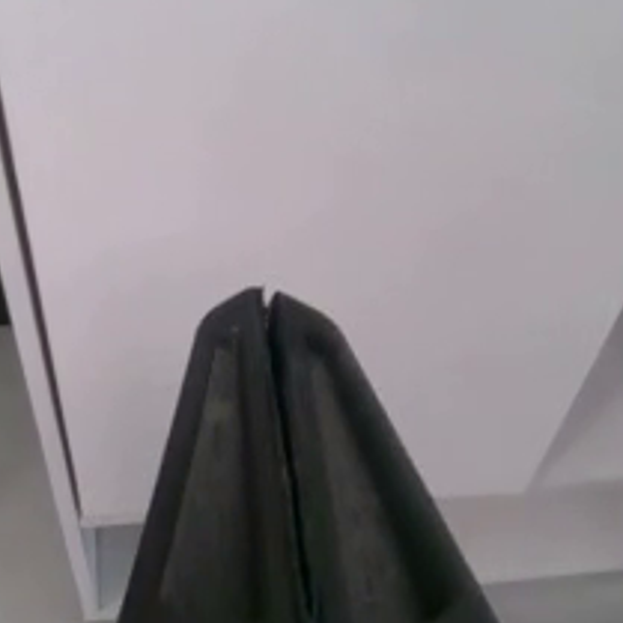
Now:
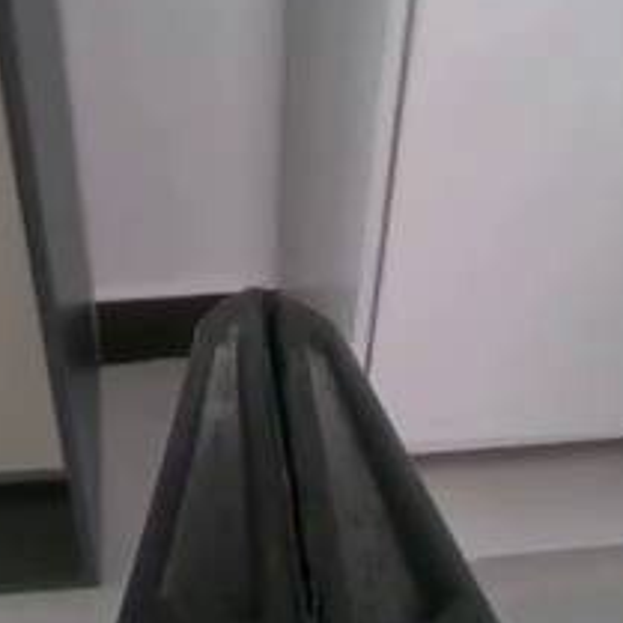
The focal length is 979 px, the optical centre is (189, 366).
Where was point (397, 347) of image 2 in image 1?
[100, 423]
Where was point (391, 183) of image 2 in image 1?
[34, 250]
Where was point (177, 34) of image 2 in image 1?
out of view
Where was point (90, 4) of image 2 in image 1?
out of view
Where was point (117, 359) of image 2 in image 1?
out of view
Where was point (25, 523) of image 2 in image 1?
out of view
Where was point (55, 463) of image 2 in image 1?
out of view
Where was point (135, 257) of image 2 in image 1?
out of view
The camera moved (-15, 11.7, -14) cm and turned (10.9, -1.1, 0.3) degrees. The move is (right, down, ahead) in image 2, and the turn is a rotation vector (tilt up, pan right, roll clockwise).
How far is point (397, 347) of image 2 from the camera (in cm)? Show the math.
Match in image 1: (100, 423)
Lens distortion: small
Without the rotation = (100, 423) rotated by (-10.9, 1.1, -0.3) degrees = (117, 615)
Parallax in x = 117 − 397 = -280 px
Pixels from centre = 117 − 189 = -72 px
Depth = (focal length × move right − pixels from centre × move ahead) ÷ parallax = (979 × (-15) − (-72) × (-14)) ÷ (-280) = (-14685 − 1008) ÷ (-280) = -15693 ÷ (-280) = 56.0 cm
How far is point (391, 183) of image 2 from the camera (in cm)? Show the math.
Match in image 1: (34, 250)
Lens distortion: small
Without the rotation = (34, 250) rotated by (-10.9, 1.1, -0.3) degrees = (54, 438)
Parallax in x = 54 − 391 = -337 px
Pixels from centre = 54 − 189 = -135 px
Depth = (focal length × move right − pixels from centre × move ahead) ÷ parallax = (979 × (-15) − (-135) × (-14)) ÷ (-337) = (-14685 − 1890) ÷ (-337) = -16575 ÷ (-337) = 49.2 cm
